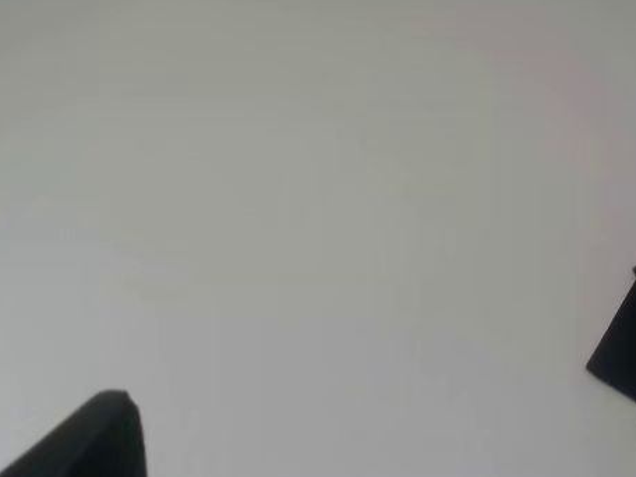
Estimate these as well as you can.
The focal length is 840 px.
Comparing how far the spot at pixel (x=200, y=440) and the spot at pixel (x=434, y=82) are from the camera, the nearer is the spot at pixel (x=200, y=440).
Between the spot at pixel (x=43, y=91) and the spot at pixel (x=198, y=262), the one closer to the camera is the spot at pixel (x=198, y=262).
Of the spot at pixel (x=73, y=14) and the spot at pixel (x=553, y=441), the one nearer the lens is the spot at pixel (x=553, y=441).
